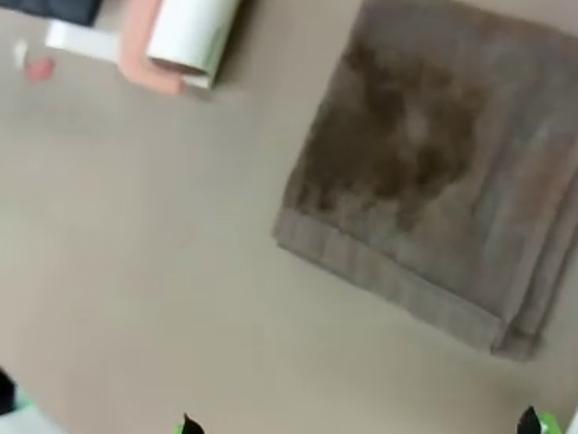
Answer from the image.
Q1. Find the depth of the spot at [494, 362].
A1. 27.3 cm

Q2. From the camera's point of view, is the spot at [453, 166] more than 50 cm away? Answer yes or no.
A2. no

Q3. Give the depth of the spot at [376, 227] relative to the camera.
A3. 30.1 cm

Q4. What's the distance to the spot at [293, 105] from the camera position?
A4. 35.3 cm

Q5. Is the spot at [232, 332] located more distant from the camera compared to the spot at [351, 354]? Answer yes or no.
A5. yes

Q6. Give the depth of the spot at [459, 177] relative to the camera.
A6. 27.6 cm

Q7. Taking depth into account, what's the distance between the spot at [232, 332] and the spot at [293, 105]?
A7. 15.1 cm

